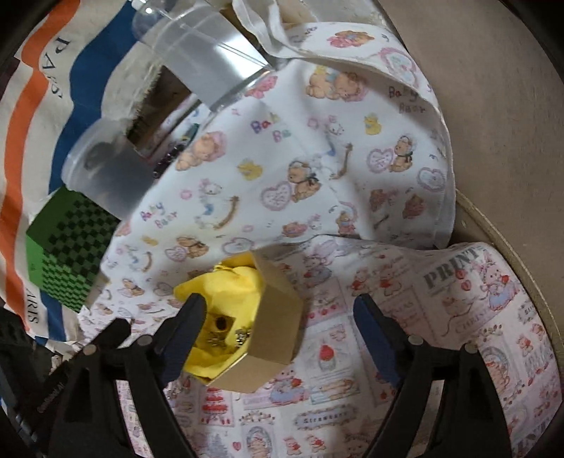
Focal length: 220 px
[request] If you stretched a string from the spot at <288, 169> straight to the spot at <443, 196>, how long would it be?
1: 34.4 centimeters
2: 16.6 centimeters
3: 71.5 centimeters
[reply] 2
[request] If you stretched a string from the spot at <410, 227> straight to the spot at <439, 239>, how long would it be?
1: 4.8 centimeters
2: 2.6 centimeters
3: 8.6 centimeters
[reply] 1
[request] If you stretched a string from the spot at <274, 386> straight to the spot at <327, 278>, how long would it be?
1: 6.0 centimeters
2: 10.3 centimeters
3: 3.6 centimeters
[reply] 2
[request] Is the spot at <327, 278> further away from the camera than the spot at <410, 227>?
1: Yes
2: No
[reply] 2
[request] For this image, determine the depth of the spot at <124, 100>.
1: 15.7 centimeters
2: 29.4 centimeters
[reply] 1
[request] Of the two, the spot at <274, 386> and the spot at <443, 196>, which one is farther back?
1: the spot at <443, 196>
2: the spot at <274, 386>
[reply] 1
